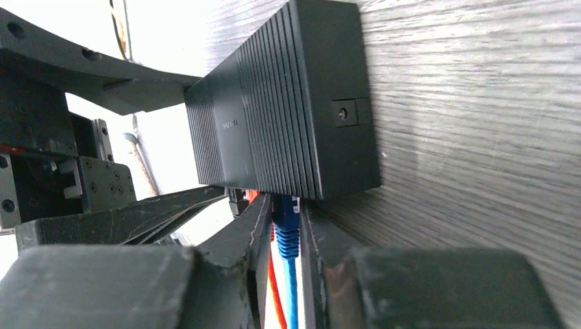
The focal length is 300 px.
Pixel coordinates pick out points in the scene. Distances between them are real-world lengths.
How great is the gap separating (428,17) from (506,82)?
2.9 centimetres

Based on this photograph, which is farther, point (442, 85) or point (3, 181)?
point (3, 181)

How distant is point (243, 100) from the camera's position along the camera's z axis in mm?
134

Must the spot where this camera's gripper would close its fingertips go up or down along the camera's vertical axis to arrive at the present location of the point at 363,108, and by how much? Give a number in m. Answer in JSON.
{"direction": "up", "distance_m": 0.037}

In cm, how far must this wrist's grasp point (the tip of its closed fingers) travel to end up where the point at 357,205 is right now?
4.0

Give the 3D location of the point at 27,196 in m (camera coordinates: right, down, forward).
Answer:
(-0.125, 0.015, 0.139)

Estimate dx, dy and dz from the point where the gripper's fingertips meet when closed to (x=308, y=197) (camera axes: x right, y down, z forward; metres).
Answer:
(0.009, -0.006, -0.044)

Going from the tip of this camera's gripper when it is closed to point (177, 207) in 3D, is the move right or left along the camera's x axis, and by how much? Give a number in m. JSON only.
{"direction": "left", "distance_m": 0.063}

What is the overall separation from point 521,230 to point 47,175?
205 mm

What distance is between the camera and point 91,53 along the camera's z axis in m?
0.164

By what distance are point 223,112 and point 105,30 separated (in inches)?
24.52

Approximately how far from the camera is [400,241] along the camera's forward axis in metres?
0.108

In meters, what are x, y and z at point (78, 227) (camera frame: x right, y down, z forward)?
(-0.097, 0.028, 0.133)

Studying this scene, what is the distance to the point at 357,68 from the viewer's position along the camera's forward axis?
105mm

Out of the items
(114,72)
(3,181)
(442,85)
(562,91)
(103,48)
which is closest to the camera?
(562,91)

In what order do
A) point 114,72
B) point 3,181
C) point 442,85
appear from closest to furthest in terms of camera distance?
1. point 442,85
2. point 3,181
3. point 114,72

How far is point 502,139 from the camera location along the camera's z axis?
0.248 feet

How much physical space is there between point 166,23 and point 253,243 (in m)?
0.308

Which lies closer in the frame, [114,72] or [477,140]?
[477,140]

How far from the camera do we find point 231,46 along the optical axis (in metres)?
0.194

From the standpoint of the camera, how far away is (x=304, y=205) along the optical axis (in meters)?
0.121

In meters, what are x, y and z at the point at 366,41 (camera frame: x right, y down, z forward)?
(0.027, -0.044, 0.105)

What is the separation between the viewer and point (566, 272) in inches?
2.73

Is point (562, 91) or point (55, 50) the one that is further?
point (55, 50)

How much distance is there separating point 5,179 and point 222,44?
141 mm

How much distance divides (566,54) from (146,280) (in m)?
0.089

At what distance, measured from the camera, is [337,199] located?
133 mm
